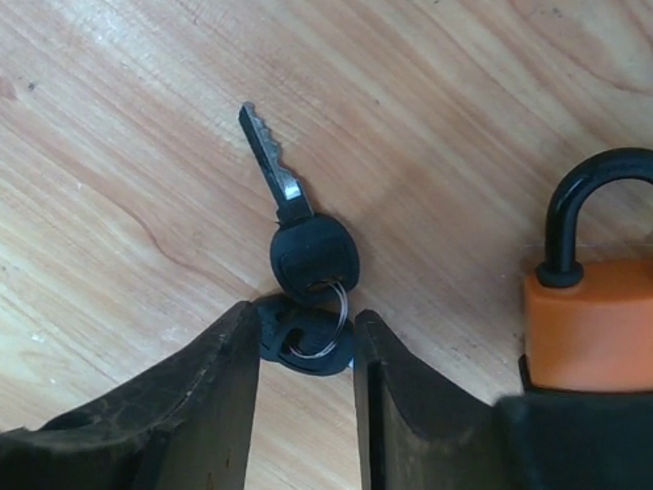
Camera distance of point (250, 227) (millimeters)?
Answer: 152 millimeters
What's the depth to point (221, 68) (millimeters)?
Answer: 132 millimeters
distance from camera to point (117, 411) (millimeters)?
Answer: 82 millimeters
which of point (96, 260) and point (350, 78) does the camera see from farther away
Answer: Point (96, 260)
Report the depth value at point (188, 205). Use millimeters.
Answer: 152 millimeters
